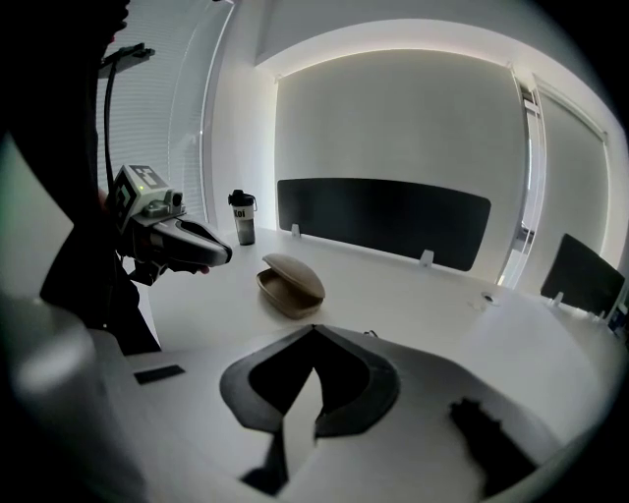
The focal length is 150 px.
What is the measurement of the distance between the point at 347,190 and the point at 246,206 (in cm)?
37.6

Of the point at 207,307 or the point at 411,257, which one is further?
the point at 411,257

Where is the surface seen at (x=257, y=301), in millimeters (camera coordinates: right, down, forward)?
(-119, 106, 288)

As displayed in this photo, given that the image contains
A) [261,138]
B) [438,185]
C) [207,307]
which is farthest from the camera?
[261,138]

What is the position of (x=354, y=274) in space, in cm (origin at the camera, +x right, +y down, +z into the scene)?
(10.6, 6.7, 39.4)

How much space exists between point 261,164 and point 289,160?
0.17 metres

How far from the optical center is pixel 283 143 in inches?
30.42

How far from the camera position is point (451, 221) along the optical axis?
0.35 metres

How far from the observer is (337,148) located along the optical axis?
64.0 centimetres

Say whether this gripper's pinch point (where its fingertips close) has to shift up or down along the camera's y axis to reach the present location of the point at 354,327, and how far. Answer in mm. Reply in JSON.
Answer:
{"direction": "down", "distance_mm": 79}

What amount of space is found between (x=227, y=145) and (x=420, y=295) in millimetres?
1006

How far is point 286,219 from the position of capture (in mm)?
691

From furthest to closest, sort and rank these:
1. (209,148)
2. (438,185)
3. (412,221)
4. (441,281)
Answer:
(209,148) → (438,185) → (412,221) → (441,281)

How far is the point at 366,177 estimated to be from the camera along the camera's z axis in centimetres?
62.3

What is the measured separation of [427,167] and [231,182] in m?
0.94

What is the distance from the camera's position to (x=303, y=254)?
506 mm

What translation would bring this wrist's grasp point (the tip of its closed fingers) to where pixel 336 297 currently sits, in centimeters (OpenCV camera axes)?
(5.3, 4.8, 20.2)

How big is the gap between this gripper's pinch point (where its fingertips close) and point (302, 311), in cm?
14.5

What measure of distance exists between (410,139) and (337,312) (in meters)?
0.72

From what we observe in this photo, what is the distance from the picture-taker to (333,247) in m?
0.57

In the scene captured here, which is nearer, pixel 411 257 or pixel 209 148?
pixel 411 257

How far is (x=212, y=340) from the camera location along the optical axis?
0.625 feet

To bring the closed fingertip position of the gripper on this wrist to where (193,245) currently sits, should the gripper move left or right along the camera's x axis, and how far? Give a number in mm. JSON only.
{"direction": "left", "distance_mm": 130}

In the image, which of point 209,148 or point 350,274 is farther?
point 209,148

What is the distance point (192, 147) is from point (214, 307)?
29.23 inches

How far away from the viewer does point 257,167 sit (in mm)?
788

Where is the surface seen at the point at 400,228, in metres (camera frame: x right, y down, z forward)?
(0.279, -0.071, 0.445)
